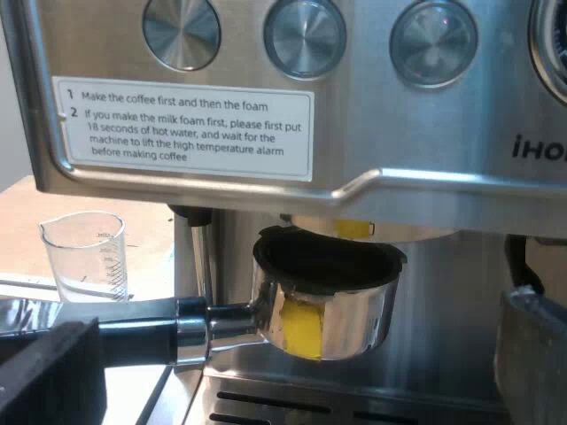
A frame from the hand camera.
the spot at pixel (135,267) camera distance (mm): 529
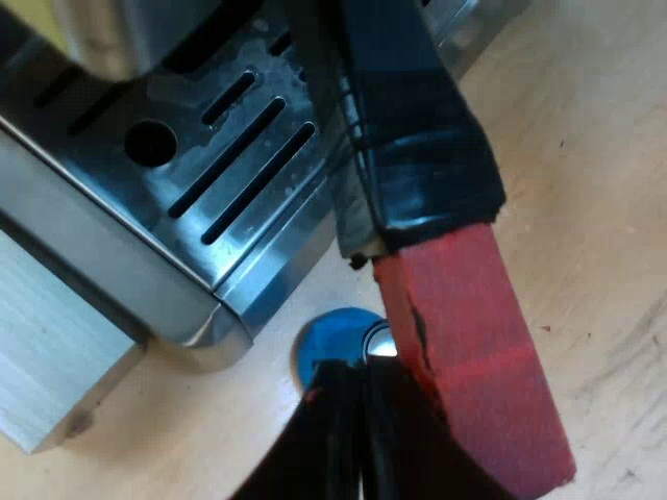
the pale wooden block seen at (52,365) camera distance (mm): 220
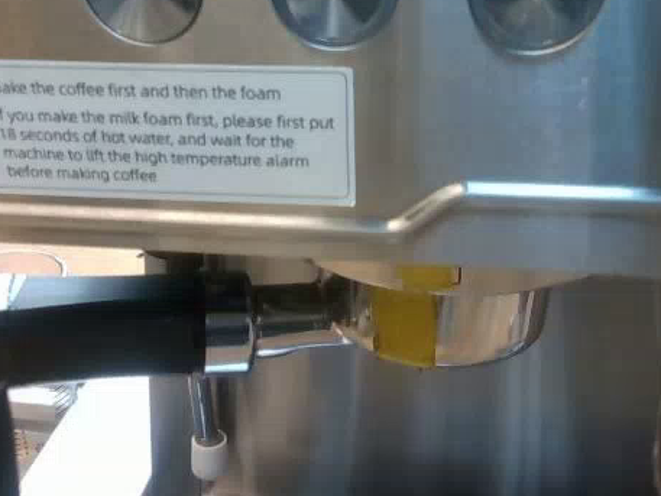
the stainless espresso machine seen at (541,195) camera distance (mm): 149
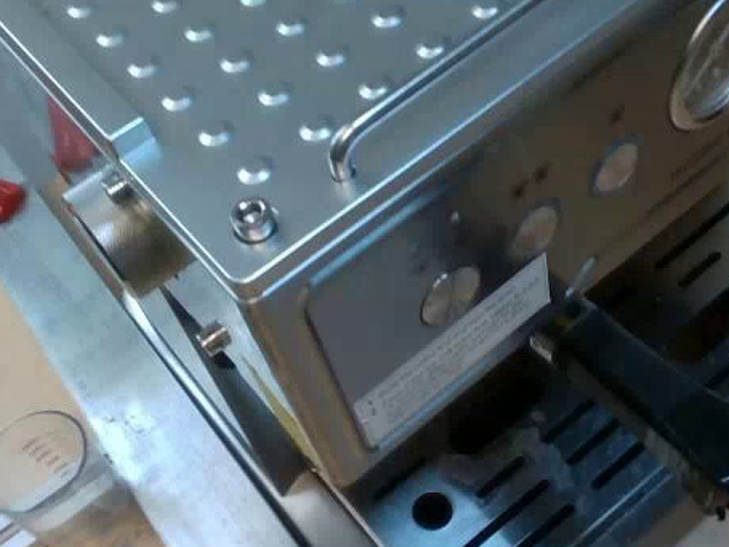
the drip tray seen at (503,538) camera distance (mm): 437
